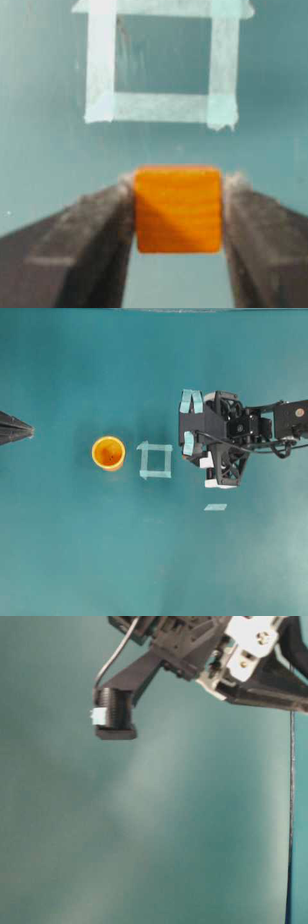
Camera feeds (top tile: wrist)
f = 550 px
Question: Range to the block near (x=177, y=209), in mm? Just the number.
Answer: 145

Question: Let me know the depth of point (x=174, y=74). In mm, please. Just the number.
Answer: 238

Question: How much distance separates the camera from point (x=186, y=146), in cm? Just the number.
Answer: 24

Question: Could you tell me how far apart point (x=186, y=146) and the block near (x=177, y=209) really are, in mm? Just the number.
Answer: 95

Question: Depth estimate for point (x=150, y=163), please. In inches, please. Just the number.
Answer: 9

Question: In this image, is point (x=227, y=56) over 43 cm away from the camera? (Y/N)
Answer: N

